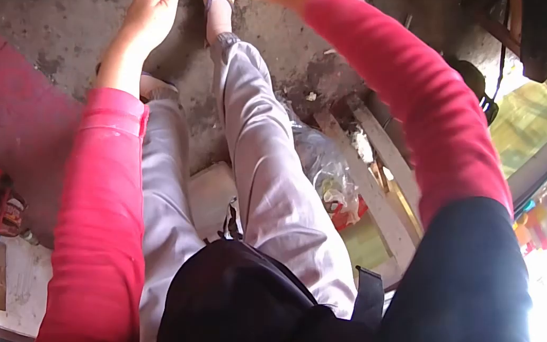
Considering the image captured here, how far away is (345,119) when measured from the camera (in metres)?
1.298

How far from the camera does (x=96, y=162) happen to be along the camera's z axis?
27.0 cm

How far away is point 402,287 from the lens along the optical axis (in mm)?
253

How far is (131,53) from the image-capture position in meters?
0.305

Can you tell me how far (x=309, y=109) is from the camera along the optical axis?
1187 mm

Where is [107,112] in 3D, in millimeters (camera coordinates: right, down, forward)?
(-160, -54, 284)

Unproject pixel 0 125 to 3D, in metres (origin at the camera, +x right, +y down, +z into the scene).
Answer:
(-0.873, -0.110, 0.781)

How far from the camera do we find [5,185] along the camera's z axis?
900 millimetres

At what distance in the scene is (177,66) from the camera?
883 millimetres

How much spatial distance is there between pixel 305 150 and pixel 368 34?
0.723 metres

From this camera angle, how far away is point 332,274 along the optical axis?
476 millimetres

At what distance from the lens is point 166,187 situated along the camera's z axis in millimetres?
579

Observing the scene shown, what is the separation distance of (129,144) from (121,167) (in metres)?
0.027

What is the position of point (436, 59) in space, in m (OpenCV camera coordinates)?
(0.170, -0.100, 0.288)

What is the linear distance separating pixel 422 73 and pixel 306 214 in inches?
11.63
